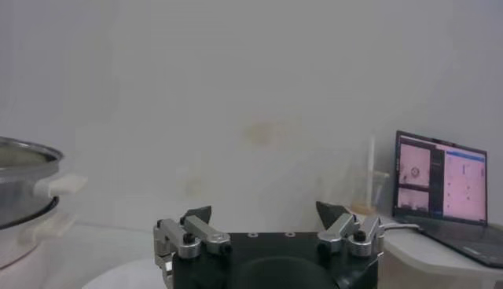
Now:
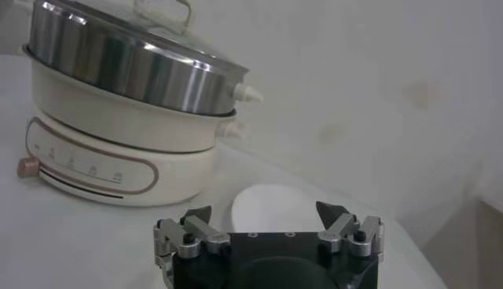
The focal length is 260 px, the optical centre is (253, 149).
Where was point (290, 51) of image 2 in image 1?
[134, 116]
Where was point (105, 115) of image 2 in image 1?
out of view
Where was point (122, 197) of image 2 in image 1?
out of view
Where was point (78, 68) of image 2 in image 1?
out of view
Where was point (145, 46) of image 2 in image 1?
out of view
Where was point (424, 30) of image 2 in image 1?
[247, 82]
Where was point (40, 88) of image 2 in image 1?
out of view
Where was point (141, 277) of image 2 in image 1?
out of view
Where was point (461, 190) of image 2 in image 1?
[315, 204]
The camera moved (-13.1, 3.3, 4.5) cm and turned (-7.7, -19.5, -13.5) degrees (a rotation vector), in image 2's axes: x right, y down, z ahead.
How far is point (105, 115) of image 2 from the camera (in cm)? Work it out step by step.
Match in image 1: out of view, so can't triangulate
Depth by eye ≈ 28.2 cm
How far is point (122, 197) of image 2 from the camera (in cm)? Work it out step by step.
Match in image 1: out of view, so can't triangulate
Depth by eye ≈ 32.7 cm
